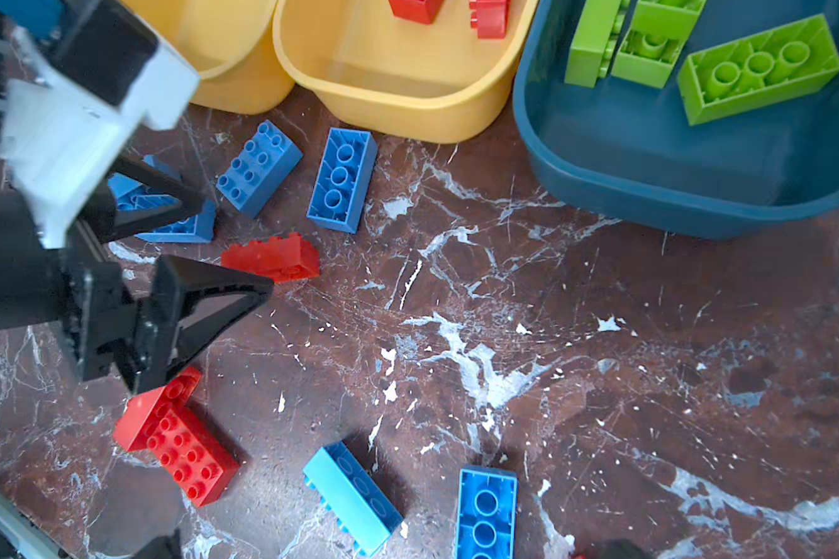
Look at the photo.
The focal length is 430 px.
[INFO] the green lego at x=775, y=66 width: 3.7 centimetres
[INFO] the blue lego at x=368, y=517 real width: 3.1 centimetres
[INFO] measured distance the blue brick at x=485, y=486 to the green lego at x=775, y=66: 27.2 centimetres
